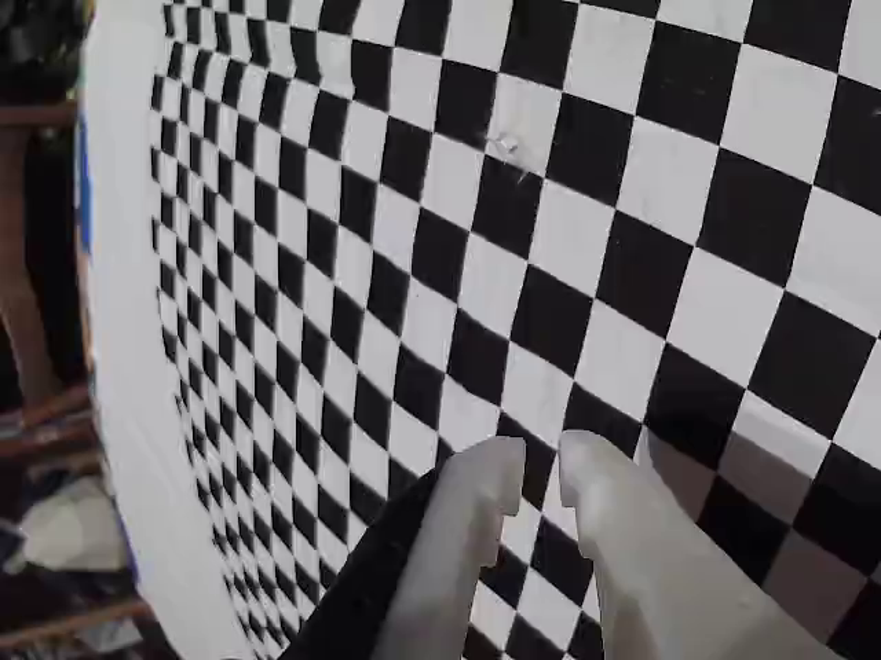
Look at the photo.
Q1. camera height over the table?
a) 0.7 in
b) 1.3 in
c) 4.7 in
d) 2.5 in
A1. c

